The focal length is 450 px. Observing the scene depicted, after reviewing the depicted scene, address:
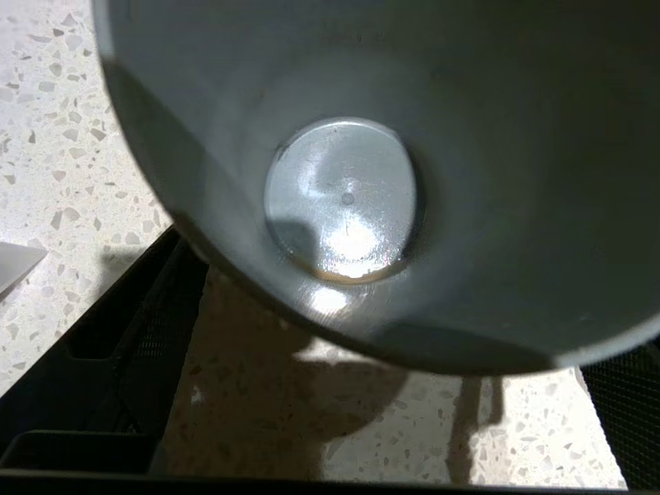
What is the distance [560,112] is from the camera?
0.082 metres

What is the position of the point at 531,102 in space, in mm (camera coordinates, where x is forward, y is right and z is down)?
(90, 42, -30)

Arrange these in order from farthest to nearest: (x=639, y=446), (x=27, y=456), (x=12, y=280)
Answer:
1. (x=12, y=280)
2. (x=639, y=446)
3. (x=27, y=456)

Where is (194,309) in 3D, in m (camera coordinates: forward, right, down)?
(0.113, -0.034, 0.016)

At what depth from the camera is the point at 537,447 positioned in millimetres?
149

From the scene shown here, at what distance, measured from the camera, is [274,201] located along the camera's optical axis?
15.0cm

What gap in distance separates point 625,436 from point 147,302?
10.1 cm

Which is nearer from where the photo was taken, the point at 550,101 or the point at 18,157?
the point at 550,101

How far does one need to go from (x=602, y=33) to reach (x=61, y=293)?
0.510 feet

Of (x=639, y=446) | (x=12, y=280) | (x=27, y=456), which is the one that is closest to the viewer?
(x=27, y=456)

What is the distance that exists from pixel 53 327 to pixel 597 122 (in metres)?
0.155

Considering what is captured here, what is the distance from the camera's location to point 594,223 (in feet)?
0.219

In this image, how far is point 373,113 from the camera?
147mm

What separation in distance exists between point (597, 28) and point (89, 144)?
145 millimetres

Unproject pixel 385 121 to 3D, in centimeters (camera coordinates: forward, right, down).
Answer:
(15.0, 1.9, -4.3)

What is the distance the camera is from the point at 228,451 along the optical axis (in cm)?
14.0

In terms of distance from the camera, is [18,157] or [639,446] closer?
[639,446]

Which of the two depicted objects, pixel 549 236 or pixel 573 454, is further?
pixel 573 454

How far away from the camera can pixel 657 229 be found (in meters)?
0.055

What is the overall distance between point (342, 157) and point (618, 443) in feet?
0.369

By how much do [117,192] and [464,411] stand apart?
13.7cm

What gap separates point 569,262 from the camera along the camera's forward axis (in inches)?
2.63

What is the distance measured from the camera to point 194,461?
0.139 metres
